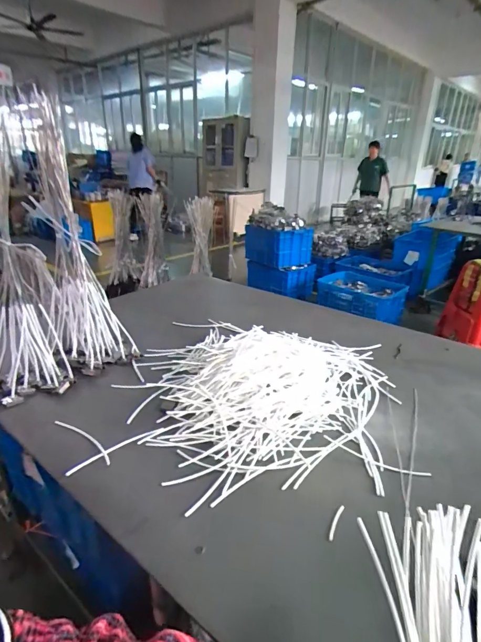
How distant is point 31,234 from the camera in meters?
0.892

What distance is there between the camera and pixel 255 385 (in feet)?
2.524

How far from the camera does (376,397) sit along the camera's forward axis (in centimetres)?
84.0

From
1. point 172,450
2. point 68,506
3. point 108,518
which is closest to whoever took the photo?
point 108,518

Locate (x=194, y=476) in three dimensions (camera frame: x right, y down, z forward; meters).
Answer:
(-0.078, 0.266, 0.628)

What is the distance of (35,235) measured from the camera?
2.937ft

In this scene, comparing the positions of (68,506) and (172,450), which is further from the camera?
(68,506)

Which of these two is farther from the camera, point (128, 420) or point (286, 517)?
point (128, 420)

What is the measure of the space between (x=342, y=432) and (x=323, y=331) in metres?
0.635

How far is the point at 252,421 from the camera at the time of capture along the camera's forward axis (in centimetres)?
71.2

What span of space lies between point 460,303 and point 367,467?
2241 mm

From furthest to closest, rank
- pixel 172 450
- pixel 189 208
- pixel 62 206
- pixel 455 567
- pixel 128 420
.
pixel 189 208
pixel 62 206
pixel 128 420
pixel 172 450
pixel 455 567

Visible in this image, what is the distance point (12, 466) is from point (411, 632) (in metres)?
1.047

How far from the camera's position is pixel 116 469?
0.646 m

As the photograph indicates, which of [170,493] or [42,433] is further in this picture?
[42,433]

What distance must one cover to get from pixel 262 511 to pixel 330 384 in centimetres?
36.3

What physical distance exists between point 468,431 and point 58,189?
103.6 cm

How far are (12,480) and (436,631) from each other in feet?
3.652

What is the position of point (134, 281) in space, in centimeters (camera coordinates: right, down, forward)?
(-74.1, -27.8, 258.0)

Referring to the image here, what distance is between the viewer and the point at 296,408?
0.740 meters

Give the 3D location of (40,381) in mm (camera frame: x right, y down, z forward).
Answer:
(-475, 143, 875)

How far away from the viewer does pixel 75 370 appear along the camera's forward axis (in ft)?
3.084

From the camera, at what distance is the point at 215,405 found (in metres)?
0.732
